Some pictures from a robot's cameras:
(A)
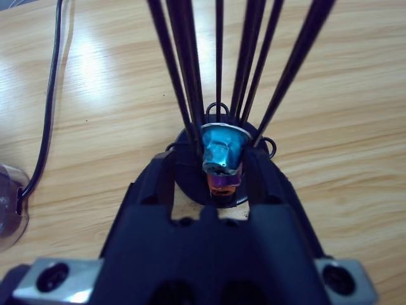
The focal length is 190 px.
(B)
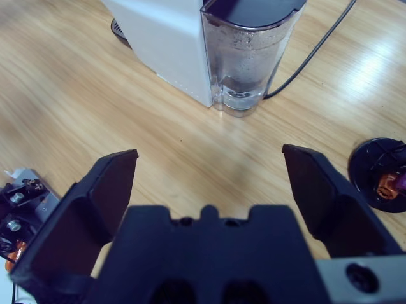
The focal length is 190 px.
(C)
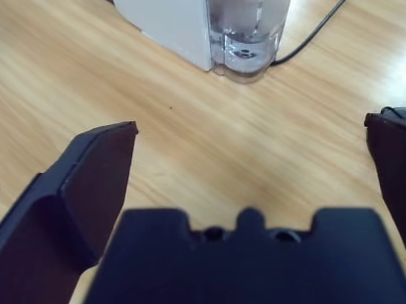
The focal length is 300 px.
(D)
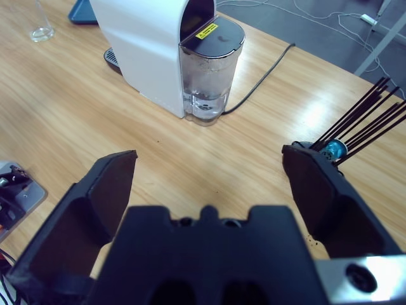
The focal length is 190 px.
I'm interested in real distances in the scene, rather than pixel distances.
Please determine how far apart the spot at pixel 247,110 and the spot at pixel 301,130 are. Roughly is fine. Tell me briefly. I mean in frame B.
It comes to 9 cm.
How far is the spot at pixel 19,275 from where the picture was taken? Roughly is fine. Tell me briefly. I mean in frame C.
Roughly 7 cm.
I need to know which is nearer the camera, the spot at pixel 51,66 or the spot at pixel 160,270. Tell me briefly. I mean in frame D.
The closer one is the spot at pixel 160,270.
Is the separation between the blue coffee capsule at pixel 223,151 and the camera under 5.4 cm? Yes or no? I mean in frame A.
No
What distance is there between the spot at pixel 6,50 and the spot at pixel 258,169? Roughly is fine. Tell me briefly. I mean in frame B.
Somewhere around 62 cm.
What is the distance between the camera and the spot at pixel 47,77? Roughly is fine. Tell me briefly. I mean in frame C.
About 43 cm from the camera.
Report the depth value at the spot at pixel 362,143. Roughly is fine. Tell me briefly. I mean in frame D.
That's 42 cm.
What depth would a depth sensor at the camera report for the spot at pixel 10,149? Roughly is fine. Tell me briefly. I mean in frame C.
Around 39 cm.
